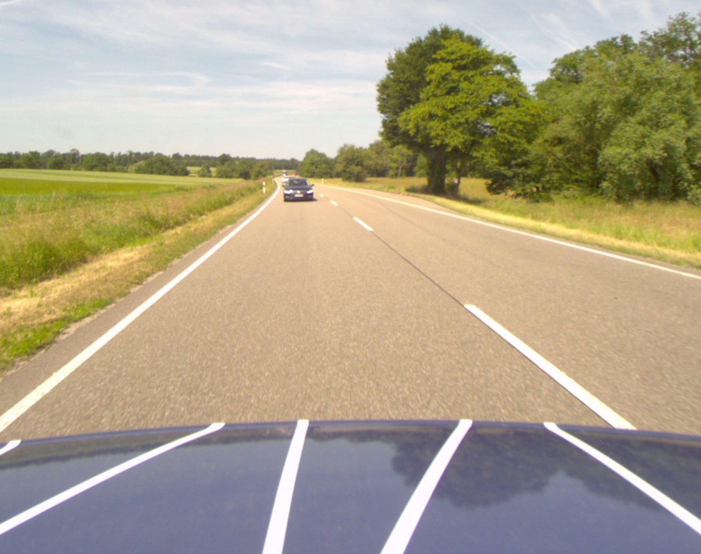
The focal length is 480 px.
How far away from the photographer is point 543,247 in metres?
11.3

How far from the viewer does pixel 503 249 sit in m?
10.8

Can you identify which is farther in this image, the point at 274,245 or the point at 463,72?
the point at 463,72

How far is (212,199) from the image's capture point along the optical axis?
23649 millimetres

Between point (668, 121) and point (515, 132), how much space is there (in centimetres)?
1155

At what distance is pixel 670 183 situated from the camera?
35451 mm

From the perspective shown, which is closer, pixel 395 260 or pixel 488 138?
pixel 395 260

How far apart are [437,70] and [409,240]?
2419 cm

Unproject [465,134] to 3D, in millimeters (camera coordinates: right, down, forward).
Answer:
(7371, -9258, 30785)

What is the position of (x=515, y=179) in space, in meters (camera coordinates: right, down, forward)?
(15.62, -9.46, 46.76)

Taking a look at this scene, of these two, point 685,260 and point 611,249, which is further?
point 611,249

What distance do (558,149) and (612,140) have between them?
7644 mm

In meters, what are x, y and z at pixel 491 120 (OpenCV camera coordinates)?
(8.93, -10.00, 30.34)

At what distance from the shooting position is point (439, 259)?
31.2 ft

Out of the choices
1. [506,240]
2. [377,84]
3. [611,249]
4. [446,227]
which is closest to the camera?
[611,249]

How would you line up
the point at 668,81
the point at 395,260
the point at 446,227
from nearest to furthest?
1. the point at 395,260
2. the point at 446,227
3. the point at 668,81

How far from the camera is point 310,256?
10.0 m

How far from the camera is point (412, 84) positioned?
34.5m

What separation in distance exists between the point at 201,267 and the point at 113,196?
2345 centimetres

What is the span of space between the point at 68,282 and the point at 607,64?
4301cm

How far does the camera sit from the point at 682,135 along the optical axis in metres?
32.2

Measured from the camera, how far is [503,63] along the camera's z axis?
31.8m

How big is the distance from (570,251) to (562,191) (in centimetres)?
3365
